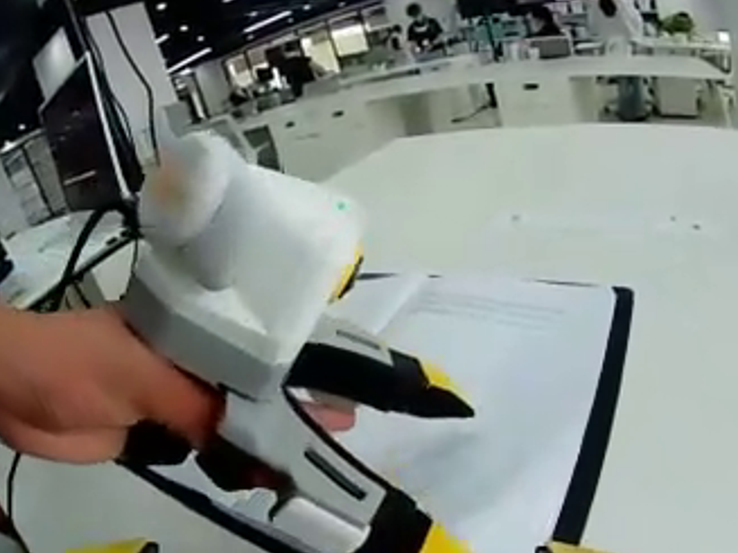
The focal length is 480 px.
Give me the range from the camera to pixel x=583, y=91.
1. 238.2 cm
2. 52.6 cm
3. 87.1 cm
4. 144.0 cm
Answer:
1
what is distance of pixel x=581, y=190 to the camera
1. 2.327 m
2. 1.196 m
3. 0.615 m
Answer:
3
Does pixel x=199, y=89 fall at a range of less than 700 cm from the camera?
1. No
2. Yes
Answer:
2
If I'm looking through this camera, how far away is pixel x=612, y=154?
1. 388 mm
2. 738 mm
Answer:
2
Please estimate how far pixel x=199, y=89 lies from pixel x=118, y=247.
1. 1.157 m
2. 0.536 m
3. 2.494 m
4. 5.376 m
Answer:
4
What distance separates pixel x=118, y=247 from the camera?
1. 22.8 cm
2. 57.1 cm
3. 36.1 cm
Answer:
2
